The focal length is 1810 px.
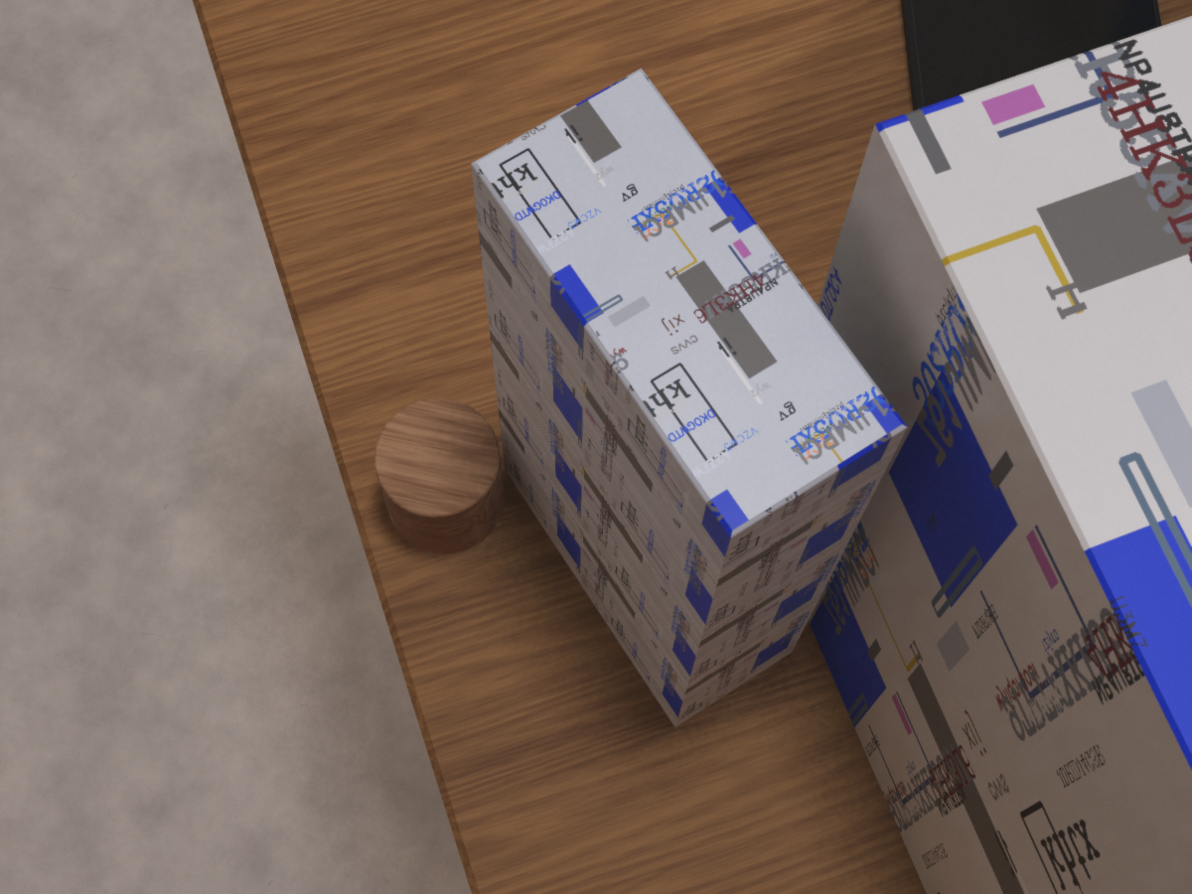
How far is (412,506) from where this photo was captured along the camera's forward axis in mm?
461

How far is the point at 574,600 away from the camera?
490mm

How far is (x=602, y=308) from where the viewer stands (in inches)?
12.72

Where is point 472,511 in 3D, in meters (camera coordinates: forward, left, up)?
(0.466, 0.032, -0.017)

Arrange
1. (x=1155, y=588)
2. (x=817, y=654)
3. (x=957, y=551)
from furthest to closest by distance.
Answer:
1. (x=817, y=654)
2. (x=957, y=551)
3. (x=1155, y=588)

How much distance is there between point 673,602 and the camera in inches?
15.22

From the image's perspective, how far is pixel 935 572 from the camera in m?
0.359

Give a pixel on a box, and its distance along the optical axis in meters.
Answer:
[670, 393], 0.318 meters

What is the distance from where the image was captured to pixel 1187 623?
27.4cm

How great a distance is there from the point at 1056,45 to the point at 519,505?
0.699ft

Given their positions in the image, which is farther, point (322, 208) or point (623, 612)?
point (322, 208)

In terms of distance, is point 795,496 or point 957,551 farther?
point 957,551

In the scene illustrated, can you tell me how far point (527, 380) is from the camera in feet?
1.309

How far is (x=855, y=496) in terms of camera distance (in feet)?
1.131

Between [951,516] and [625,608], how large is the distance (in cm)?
12.8

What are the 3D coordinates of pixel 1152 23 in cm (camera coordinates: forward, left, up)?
(54.3, -16.7, 12.7)

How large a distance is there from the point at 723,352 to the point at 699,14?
25.8 centimetres

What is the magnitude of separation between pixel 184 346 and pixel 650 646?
1042 millimetres
